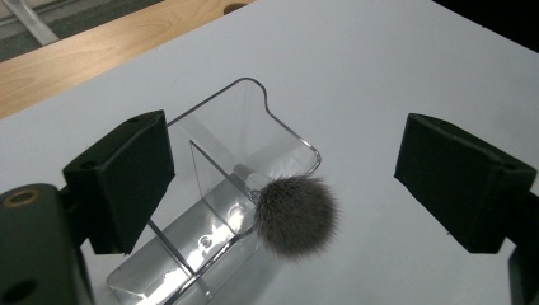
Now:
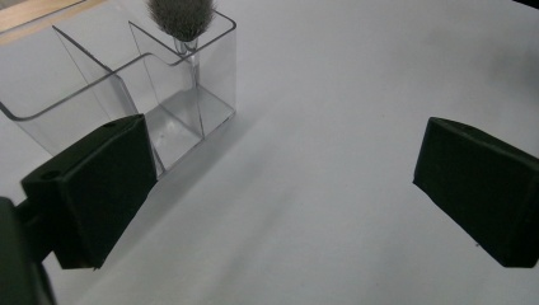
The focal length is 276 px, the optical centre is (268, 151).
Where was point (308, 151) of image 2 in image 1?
[371, 274]
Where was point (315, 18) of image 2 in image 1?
[371, 86]
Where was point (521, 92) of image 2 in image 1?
out of view
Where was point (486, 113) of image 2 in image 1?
out of view
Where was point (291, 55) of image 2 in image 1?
[348, 136]
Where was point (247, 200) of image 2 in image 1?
out of view
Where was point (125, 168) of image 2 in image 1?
on the gripper
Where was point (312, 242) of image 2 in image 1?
out of view
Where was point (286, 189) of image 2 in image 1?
out of view
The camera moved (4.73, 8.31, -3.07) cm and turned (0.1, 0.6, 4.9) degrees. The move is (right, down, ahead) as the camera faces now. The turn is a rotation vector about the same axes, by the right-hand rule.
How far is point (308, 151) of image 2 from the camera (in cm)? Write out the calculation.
Same point in image 1: (371, 274)
Lens distortion: small
With the camera's turn undone = (371, 274) rotated by (-0.1, -0.6, -4.9) degrees = (378, 265)
Parallax in y = 265 - 151 = 114 px
Pixels from centre = 265 - 151 = 114 px
Depth = (focal length * move down - pixels from centre * move ahead) / parallax = (276 * 8.31 - 114 * (-3.07)) / 114 = (2293.56 - (-349.98)) / 114 = 2643.54 / 114 = 23.2 cm
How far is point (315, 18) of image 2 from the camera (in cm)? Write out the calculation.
Same point in image 1: (371, 86)
Lens distortion: small
With the camera's turn undone = (371, 86) rotated by (-0.1, -0.6, -4.9) degrees = (362, 78)
Parallax in y = 78 - 18 = 60 px
Pixels from centre = 78 - 151 = -73 px
Depth = (focal length * move down - pixels from centre * move ahead) / parallax = (276 * 8.31 - (-73) * (-3.07)) / 60 = (2293.56 - 224.11) / 60 = 2069.45 / 60 = 34.5 cm
